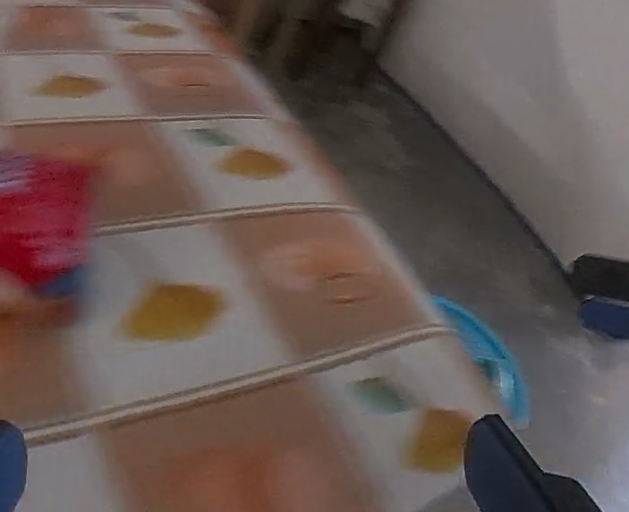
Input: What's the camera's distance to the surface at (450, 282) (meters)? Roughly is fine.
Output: Around 1.2 m
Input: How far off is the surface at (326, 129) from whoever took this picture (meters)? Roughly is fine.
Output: Around 1.5 m
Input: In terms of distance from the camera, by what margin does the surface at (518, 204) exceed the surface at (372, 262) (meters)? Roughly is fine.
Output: Around 1.3 m
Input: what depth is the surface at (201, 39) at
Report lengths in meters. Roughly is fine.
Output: Around 0.5 m
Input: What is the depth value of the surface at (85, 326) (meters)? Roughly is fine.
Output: Around 0.2 m
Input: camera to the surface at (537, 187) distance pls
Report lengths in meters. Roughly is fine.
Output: Around 1.6 m
